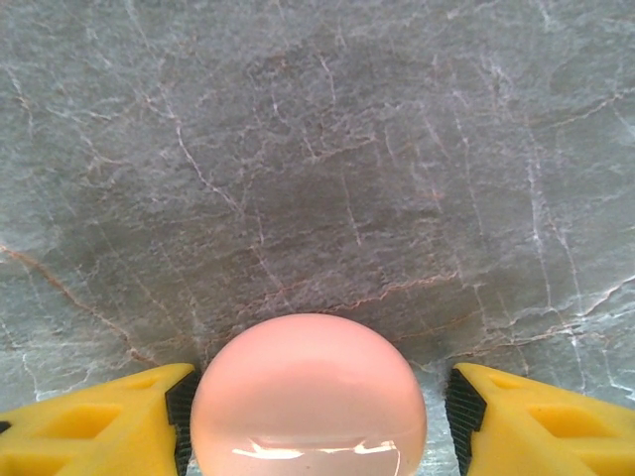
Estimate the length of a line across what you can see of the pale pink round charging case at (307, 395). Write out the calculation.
True size ≈ 4.5 cm
Endpoints: (195, 395), (422, 395)
Size in pixels = 422 - 195 = 227 px
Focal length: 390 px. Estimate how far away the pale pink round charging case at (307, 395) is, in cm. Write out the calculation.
Distance from the camera = focal length × true size / size in pixels = 390 × 4.5 / 227 = 7.7 cm
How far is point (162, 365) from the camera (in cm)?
9.2
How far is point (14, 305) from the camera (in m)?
0.09
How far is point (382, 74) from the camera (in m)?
0.07
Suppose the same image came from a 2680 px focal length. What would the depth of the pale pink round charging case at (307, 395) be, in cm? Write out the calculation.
Distance from the camera = focal length × true size / size in pixels = 2680 × 4.5 / 227 = 53.1 cm
